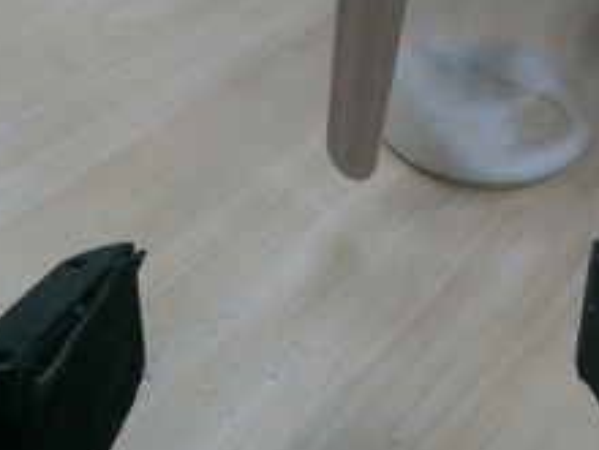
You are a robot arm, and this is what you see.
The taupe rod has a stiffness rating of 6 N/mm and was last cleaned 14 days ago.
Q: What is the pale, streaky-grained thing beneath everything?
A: a wood-look surface
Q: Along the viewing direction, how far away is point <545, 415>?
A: Approx. 14.5 centimetres.
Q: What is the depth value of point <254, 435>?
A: Approx. 14.4 centimetres.
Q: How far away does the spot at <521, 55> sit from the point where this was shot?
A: Approx. 15.6 centimetres.
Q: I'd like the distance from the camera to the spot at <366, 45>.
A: Approx. 13.4 centimetres.
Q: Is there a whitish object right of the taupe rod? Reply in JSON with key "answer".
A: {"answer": "yes"}
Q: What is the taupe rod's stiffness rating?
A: 6 N/mm
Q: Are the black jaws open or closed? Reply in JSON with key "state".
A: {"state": "open"}
